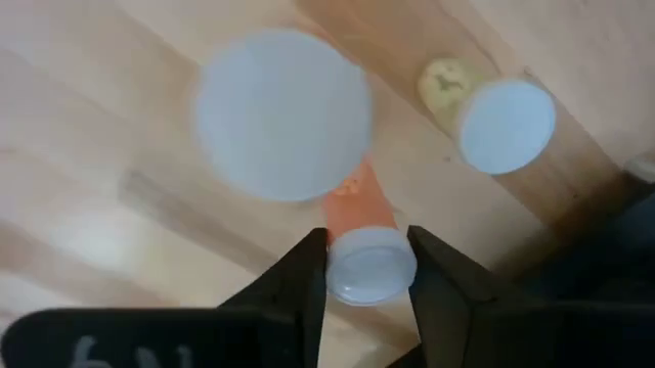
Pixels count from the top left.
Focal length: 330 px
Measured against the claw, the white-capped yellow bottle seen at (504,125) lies right.
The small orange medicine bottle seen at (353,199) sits 15 millimeters from the gripper's fingertips.
